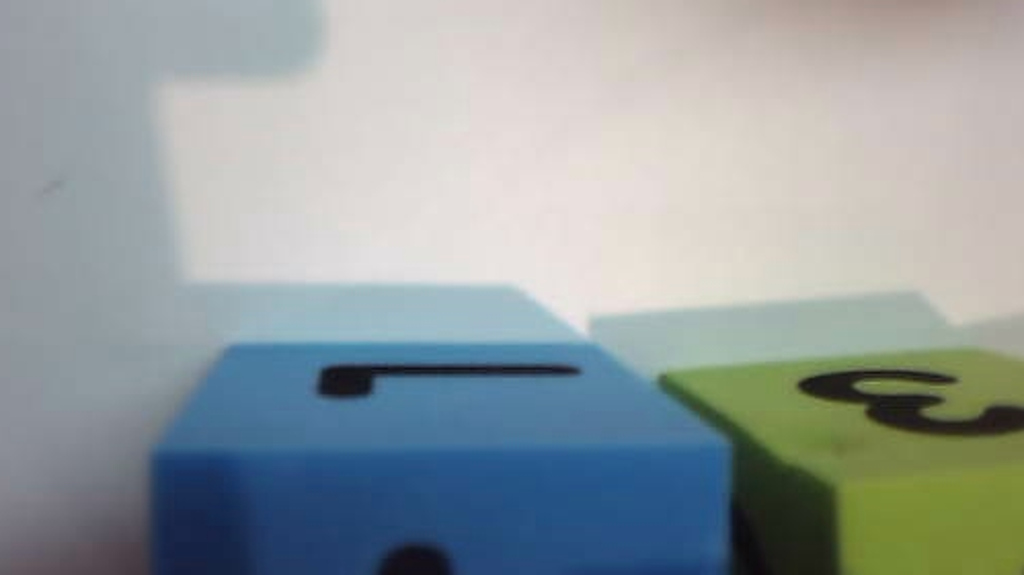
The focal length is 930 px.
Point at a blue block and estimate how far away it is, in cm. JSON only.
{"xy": [462, 543], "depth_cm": 8.1}
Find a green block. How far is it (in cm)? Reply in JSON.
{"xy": [932, 497], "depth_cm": 8.7}
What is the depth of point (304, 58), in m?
0.127
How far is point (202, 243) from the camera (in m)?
0.127
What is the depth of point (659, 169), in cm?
13.4
